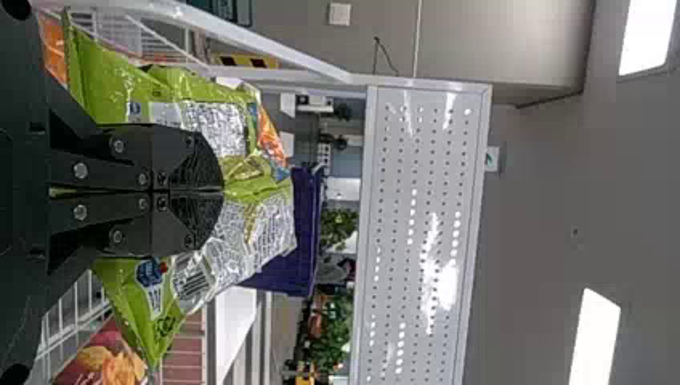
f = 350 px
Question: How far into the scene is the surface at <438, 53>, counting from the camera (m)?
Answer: 2.10 meters

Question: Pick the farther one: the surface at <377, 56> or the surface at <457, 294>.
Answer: The surface at <377, 56>

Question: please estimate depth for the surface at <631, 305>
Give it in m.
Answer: 1.68 meters

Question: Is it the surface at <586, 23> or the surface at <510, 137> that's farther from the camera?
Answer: The surface at <510, 137>

